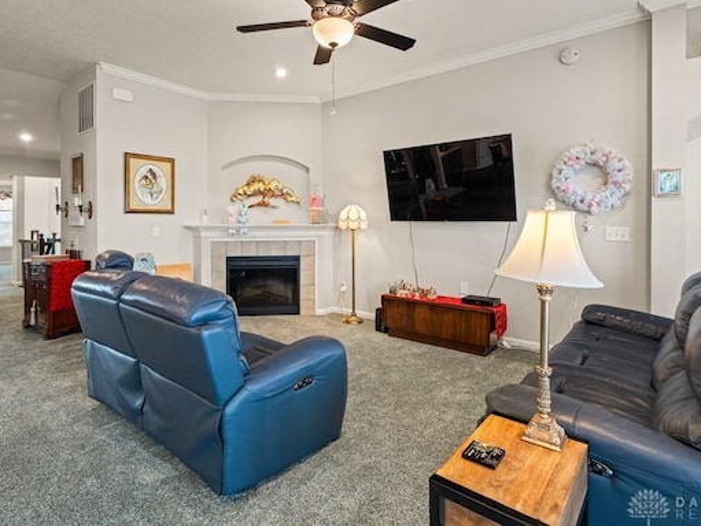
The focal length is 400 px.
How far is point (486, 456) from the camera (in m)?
1.214
